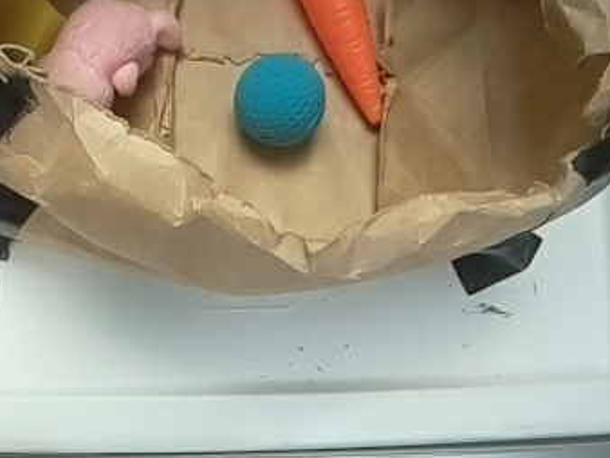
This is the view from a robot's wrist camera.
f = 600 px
[INFO] crumpled brown paper bag position in the image: (221, 229)
[INFO] the blue ball depth estimate: 27.4 centimeters.
[INFO] distance from camera to the pink plush toy: 25.2 centimeters.
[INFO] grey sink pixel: Not in the image.
[INFO] straight-line distance the point at (134, 395) to the point at (365, 69): 18.7 centimeters.
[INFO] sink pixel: Not visible.
